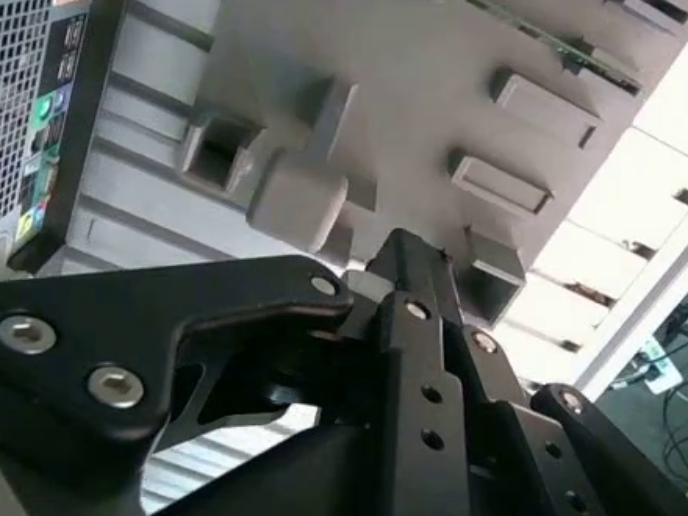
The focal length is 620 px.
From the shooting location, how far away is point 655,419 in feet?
4.664

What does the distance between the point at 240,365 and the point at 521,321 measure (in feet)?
1.066

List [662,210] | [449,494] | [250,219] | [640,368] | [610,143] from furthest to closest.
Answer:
1. [640,368]
2. [662,210]
3. [610,143]
4. [250,219]
5. [449,494]

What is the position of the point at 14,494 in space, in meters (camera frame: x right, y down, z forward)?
(-0.036, 0.026, 0.068)

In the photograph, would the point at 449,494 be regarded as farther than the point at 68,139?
No

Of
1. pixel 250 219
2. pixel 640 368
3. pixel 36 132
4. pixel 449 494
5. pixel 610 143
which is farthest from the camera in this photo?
pixel 640 368

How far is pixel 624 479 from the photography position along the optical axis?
0.334 feet

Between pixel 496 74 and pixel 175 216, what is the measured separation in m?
0.204

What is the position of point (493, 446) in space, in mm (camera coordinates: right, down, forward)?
(25, 31, 100)

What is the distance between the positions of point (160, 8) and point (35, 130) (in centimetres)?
8.9

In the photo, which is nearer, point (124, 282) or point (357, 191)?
point (124, 282)

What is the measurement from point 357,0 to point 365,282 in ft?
0.735

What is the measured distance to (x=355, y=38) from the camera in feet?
1.061

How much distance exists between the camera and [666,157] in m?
0.346

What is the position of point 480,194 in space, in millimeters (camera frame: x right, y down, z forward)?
(76, -35, 344)

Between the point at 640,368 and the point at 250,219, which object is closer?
the point at 250,219

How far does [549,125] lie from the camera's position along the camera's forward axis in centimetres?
32.6

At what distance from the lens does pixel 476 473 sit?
0.095m

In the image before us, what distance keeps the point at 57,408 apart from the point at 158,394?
1.2cm

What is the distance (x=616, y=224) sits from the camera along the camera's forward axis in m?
0.367

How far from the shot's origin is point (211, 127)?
0.339m

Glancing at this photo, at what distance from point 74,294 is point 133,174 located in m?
0.306

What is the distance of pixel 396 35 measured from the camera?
1.052ft
